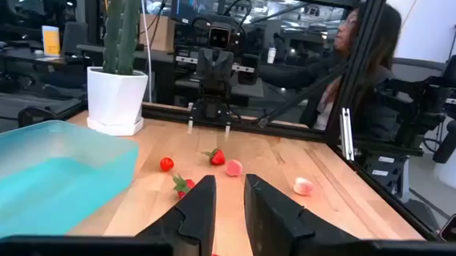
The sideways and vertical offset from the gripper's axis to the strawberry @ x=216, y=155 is 0.7 centimeters right and 15.3 centimeters down.
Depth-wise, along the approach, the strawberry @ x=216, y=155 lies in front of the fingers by 39.6 centimeters.
